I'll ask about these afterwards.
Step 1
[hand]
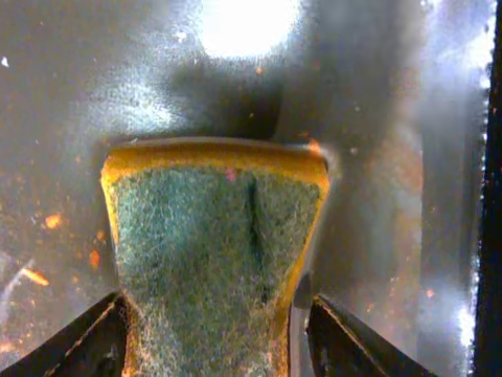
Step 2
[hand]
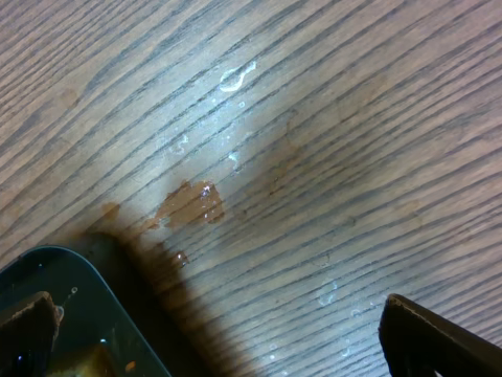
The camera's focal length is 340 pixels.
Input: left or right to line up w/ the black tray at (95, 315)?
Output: Left.
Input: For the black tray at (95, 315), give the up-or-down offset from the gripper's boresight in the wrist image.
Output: Down by 3.0 inches.
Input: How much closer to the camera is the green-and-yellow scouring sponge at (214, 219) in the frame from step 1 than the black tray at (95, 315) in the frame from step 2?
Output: 4.6 inches.
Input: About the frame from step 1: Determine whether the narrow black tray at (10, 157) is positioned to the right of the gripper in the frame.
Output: No.
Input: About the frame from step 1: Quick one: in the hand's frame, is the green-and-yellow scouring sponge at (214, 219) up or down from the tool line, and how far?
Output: Up by 1.2 inches.
